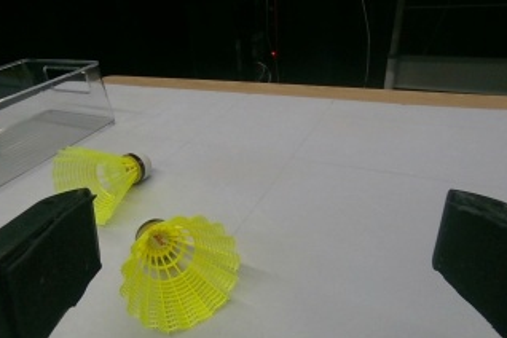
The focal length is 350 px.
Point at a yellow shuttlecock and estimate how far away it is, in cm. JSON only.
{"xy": [182, 265], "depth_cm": 21.5}
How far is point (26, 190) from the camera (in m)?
0.331
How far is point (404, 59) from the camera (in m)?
1.468
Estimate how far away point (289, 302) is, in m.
0.194
